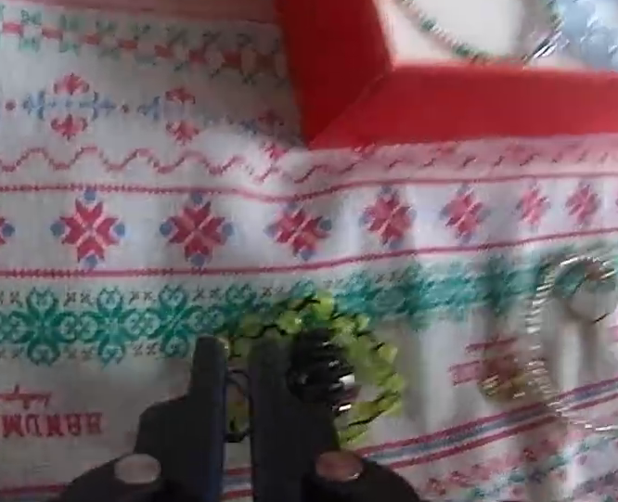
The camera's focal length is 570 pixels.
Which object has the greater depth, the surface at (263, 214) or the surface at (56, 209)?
the surface at (263, 214)
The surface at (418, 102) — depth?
5.5 inches
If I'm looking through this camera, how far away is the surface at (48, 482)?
4.7 inches
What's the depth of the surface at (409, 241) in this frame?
6.5 inches
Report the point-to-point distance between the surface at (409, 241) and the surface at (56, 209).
3.9 inches
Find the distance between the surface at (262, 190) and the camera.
6.1 inches
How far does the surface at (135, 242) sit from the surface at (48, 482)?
2.5 inches
